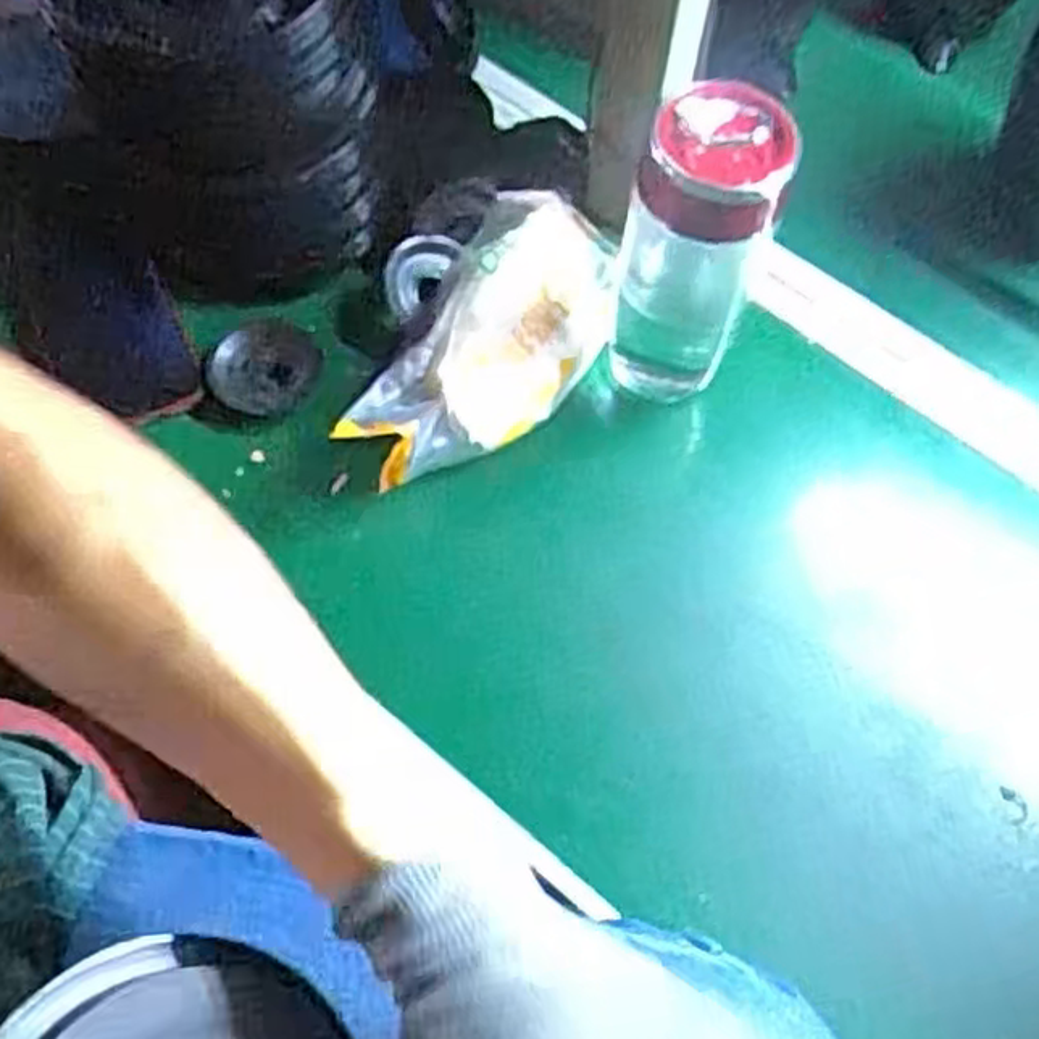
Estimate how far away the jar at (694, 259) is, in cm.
54.2
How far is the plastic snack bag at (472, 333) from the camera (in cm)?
59.2
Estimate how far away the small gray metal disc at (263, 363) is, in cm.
60.0
